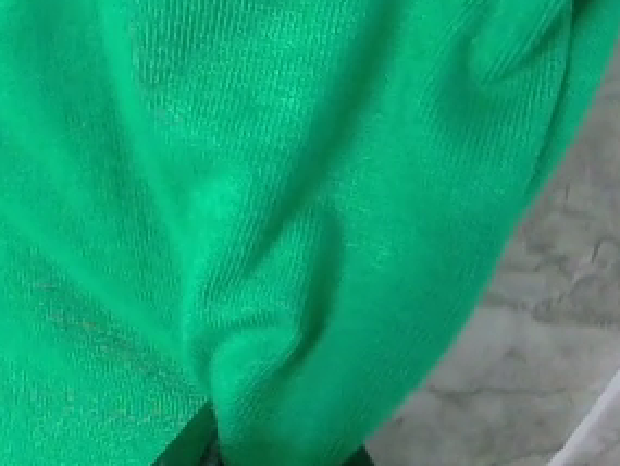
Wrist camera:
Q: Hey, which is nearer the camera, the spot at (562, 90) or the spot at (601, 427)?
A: the spot at (562, 90)
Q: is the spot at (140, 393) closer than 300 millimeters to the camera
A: yes
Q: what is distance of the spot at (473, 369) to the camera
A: 142 millimeters
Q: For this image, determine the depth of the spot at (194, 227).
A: 127 millimeters
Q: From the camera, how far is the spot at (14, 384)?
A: 154 millimeters
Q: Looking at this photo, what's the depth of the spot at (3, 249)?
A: 146 millimeters
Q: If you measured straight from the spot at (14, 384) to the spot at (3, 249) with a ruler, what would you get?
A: 26 millimeters
